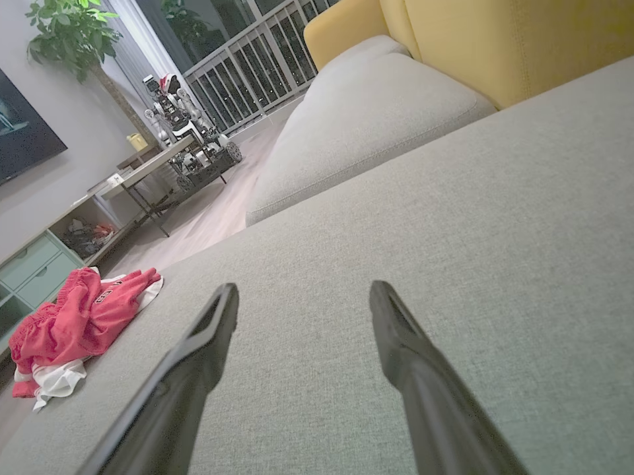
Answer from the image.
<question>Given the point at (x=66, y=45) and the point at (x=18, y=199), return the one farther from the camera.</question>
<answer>The point at (x=66, y=45) lies farther out.</answer>
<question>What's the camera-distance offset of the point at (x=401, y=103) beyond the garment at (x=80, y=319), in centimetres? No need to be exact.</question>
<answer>33 centimetres more distance.</answer>
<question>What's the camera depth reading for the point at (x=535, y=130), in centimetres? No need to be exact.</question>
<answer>Estimated at 34 centimetres.</answer>
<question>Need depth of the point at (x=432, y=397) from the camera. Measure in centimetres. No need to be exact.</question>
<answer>Depth: 7 centimetres.</answer>
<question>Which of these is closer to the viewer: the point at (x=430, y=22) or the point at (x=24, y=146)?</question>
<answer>The point at (x=430, y=22) is nearer.</answer>
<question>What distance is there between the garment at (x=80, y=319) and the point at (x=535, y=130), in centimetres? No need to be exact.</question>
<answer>59 centimetres or so.</answer>
